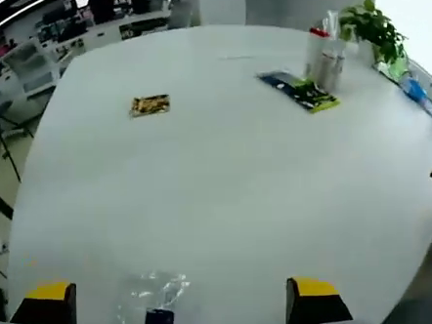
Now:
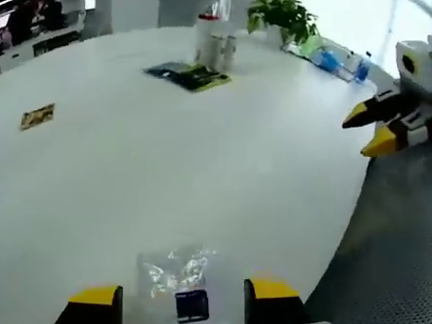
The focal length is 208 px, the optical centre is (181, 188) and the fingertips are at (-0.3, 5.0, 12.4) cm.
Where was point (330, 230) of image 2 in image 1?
[397, 273]
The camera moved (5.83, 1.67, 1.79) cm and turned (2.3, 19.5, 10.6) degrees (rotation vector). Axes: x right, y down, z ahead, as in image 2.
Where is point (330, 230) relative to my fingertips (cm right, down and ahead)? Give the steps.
Same point in image 1: (397, 273)
Lens distortion: too large to triangulate
Depth by eye ~ 15.9 cm
Right of the camera ~ 14.4 cm
Down from the camera ~ 4.1 cm
Offset = (right, down, depth) - fingertips = (14.4, 4.1, 15.9) - (-0.3, 5.0, 12.4) = (14.7, -0.9, 3.5) cm
Would closing now pinch that exact spot? no
